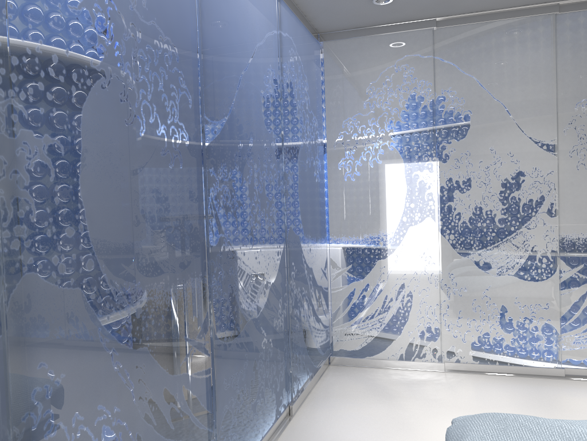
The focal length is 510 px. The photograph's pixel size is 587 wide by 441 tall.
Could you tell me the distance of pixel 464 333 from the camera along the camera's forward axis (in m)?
3.97

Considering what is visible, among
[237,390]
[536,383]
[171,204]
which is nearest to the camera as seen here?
[171,204]

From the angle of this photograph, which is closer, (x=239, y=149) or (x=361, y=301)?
(x=239, y=149)

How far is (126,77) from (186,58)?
46cm

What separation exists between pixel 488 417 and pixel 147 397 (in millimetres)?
1296

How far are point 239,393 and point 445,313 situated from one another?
2082 millimetres

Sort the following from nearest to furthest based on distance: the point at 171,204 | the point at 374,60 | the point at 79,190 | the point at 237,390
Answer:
the point at 79,190 → the point at 171,204 → the point at 237,390 → the point at 374,60

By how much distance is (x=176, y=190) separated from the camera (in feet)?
6.66

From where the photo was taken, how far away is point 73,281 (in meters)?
1.47

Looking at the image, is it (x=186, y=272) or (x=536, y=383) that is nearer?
(x=186, y=272)

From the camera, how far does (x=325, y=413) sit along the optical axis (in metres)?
3.31

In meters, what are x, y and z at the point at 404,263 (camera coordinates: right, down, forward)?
(0.89, 0.34, 4.06)

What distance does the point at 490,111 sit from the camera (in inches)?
151

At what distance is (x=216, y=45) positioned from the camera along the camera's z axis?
2.36 meters

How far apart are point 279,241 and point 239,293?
68 cm

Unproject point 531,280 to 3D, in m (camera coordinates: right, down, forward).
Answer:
(1.79, 0.45, 3.81)

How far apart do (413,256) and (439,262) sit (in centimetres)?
21

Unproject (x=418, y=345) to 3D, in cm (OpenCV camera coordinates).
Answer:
(99, 100, 405)

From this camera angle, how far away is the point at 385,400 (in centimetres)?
348

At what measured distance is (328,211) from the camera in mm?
4216

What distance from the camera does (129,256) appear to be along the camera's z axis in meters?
1.72

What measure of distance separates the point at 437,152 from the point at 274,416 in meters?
2.30

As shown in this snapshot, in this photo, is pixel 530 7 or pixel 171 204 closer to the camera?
pixel 171 204
